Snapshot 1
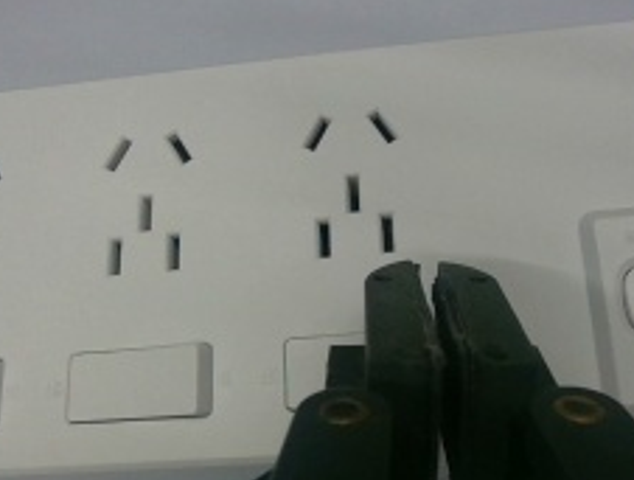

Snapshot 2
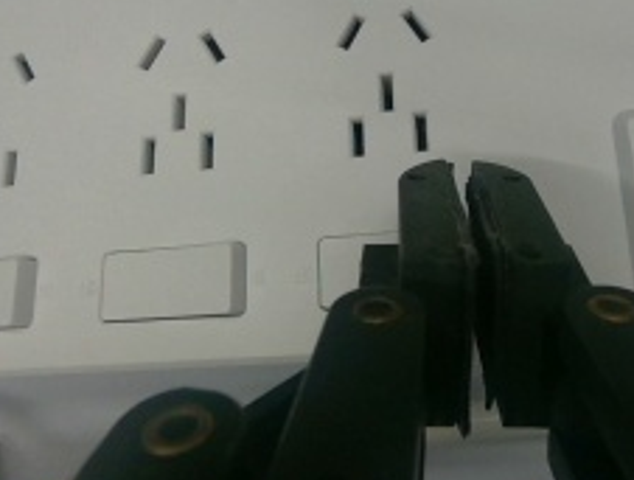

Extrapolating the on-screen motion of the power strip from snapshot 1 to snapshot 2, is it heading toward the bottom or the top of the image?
the top
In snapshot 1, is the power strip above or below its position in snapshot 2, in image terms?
below
